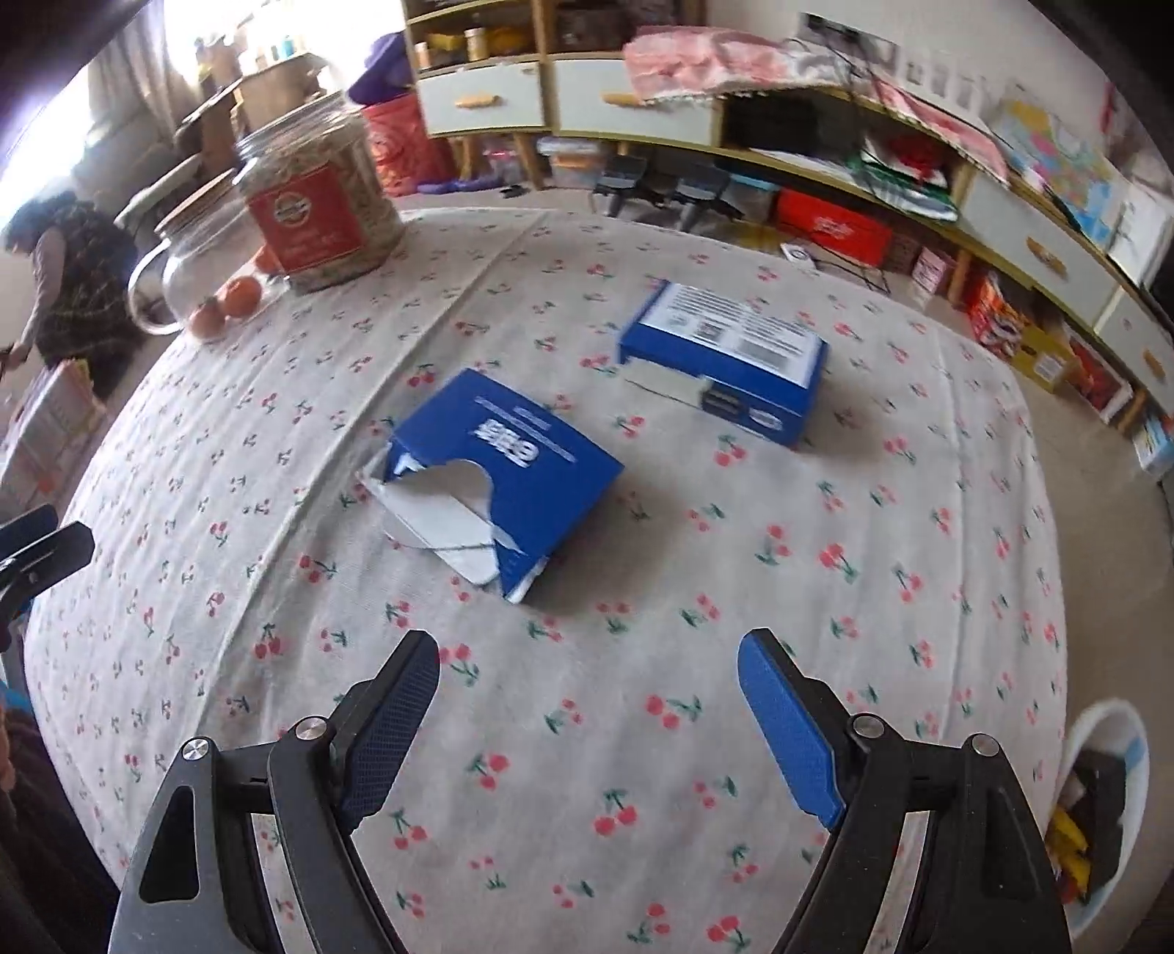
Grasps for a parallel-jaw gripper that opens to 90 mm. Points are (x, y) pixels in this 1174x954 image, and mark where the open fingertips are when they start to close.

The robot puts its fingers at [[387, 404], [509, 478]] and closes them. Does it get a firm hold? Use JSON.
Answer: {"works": false, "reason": "finger_hits_object"}

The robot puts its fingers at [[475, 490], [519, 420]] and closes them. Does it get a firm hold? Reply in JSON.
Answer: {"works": false, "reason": "too_narrow"}

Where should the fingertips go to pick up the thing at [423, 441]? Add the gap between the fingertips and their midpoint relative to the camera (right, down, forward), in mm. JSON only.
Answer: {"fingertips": [[441, 525], [562, 408]], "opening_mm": 72, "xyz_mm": [-35, -22, 181]}

